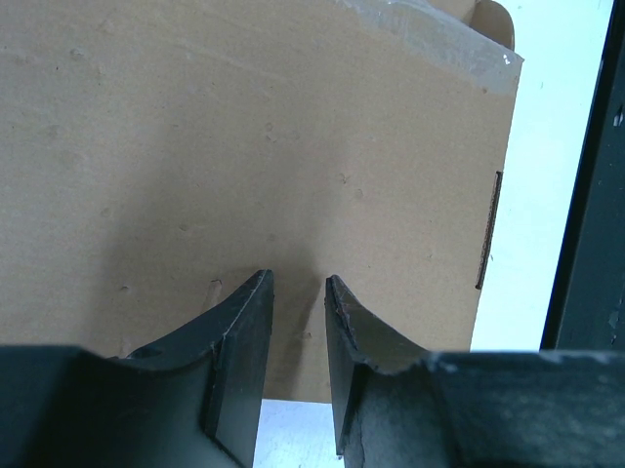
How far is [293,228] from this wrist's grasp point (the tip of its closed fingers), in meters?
0.02

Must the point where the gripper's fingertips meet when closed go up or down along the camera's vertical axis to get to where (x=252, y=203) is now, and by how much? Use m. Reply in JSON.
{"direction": "up", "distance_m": 0.031}

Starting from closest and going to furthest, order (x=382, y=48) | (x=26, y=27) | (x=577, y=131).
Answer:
1. (x=26, y=27)
2. (x=382, y=48)
3. (x=577, y=131)

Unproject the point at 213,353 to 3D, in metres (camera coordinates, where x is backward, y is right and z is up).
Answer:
(-0.073, -0.019, -0.022)

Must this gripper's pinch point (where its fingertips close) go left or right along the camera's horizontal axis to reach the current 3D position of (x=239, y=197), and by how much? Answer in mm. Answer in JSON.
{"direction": "left", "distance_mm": 23}

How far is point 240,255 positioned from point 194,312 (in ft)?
0.09

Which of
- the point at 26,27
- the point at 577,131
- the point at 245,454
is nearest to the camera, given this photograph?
the point at 245,454

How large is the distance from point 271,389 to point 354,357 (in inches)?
3.74

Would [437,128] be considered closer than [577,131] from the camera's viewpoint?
Yes

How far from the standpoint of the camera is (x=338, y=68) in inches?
6.36

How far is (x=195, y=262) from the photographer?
5.71 inches

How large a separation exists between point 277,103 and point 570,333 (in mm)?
294

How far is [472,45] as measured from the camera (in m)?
0.18

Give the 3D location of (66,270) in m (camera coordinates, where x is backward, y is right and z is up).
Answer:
(-0.130, -0.083, -0.011)

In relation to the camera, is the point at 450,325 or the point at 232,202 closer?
the point at 232,202

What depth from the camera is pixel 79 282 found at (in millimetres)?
131

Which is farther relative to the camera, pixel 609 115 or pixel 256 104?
pixel 609 115

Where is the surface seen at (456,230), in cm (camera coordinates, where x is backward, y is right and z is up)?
(-18.6, 7.1, 0.4)

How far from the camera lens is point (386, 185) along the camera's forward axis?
0.17m

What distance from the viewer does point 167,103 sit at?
0.457 feet

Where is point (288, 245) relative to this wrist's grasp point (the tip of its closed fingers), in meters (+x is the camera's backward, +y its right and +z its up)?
(-0.008, -0.004, 0.014)

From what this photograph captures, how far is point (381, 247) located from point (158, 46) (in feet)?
0.39

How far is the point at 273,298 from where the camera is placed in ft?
0.50

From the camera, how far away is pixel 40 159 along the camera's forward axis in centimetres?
12.6

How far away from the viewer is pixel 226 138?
0.15 metres

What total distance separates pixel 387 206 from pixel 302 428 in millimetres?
138

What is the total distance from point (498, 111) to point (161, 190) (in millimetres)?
164
